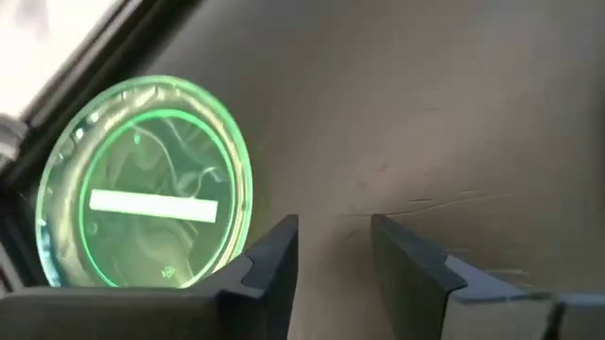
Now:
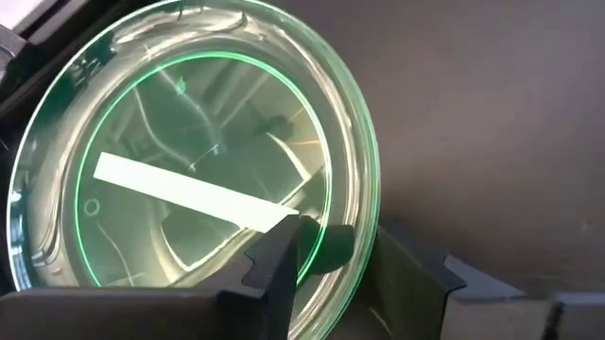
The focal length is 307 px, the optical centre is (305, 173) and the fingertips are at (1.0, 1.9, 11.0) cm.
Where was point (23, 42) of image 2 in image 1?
[26, 127]
